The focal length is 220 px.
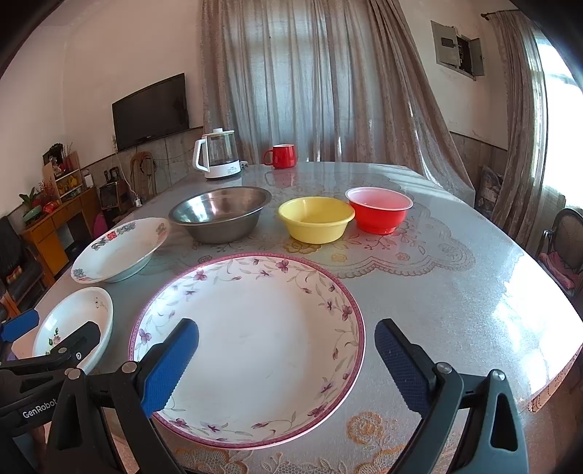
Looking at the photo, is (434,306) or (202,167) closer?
(434,306)

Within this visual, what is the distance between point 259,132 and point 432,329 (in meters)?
1.94

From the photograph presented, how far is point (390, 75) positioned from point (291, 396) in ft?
6.78

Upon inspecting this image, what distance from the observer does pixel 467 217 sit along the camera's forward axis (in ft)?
1.29

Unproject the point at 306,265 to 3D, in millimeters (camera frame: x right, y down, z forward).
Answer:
(21, 11, 236)

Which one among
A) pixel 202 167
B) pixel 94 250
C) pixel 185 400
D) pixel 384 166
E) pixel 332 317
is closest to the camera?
pixel 185 400

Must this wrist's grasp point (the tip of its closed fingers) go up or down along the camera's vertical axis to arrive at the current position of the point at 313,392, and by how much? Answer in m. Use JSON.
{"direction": "down", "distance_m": 0.062}

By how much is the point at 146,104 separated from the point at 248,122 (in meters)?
1.15

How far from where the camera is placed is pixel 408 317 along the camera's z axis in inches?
7.74

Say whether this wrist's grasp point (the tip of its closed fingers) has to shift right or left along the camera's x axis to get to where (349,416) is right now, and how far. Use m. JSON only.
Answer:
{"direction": "right", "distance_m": 0.044}

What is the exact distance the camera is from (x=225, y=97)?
5.038ft

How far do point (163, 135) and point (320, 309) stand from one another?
2326 mm

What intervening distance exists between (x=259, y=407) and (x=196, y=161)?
0.71 metres

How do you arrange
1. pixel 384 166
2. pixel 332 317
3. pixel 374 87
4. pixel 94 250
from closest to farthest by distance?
1. pixel 332 317
2. pixel 94 250
3. pixel 384 166
4. pixel 374 87

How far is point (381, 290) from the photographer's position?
234 millimetres

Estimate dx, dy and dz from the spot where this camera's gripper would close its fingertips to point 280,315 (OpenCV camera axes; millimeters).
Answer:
(-7, 21, 78)

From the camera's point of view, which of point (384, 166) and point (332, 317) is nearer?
point (332, 317)

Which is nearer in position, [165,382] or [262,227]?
[165,382]

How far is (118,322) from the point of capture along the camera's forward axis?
0.20 metres

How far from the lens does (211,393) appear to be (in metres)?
0.14

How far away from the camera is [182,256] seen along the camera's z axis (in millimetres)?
314

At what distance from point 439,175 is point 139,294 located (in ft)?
6.70

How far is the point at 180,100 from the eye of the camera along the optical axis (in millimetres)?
1560

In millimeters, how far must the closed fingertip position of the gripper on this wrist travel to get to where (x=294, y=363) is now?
61

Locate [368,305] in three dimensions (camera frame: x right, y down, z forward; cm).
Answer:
(8.5, 5.2, 21.7)

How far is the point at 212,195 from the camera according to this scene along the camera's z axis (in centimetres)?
40.7

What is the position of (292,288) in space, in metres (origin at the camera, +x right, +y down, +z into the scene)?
(0.006, 0.036, 0.234)
